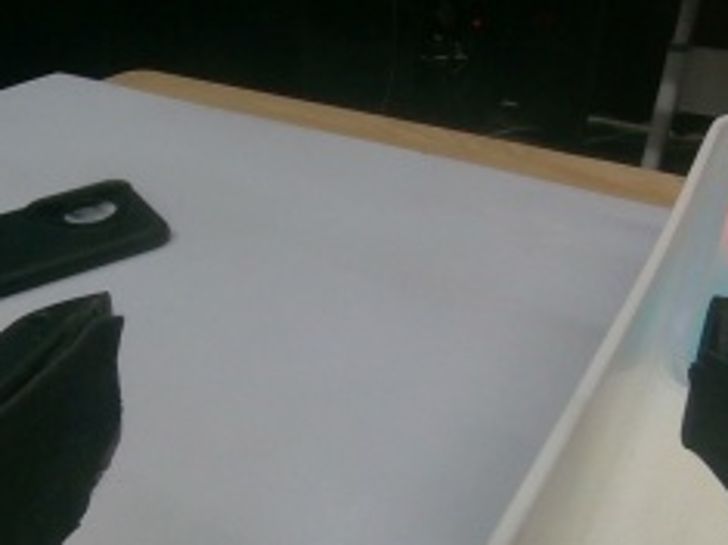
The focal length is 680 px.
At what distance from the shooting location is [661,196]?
0.454 metres

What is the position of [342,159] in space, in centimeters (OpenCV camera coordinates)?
(-1.5, -7.7, 46.4)

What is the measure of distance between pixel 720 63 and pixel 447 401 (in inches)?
60.54

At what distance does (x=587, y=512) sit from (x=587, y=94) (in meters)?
1.619

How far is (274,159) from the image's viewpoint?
465mm

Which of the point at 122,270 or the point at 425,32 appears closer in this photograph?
the point at 122,270

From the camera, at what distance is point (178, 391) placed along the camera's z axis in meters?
0.270

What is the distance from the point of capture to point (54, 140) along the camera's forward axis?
495mm

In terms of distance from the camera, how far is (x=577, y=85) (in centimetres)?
169.6

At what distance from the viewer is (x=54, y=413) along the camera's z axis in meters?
0.074

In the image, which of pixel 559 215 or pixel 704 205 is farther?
pixel 559 215

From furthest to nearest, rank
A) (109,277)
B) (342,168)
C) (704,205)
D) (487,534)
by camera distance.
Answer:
(342,168) → (109,277) → (704,205) → (487,534)

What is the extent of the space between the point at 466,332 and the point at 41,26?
126.7cm

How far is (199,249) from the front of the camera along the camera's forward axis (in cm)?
36.4

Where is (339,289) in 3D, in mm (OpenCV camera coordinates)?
(-12, 9, 331)

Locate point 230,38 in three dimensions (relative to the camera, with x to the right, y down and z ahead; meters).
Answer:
(-0.316, -0.551, 1.591)

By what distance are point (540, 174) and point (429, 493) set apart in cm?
31.1

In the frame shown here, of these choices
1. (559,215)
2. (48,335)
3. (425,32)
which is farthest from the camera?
(425,32)

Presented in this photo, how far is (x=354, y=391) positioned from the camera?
270 mm

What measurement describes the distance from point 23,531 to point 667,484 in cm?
21.6

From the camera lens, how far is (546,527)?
0.456 ft

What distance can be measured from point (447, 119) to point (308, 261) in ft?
5.463

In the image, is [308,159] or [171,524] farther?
[308,159]
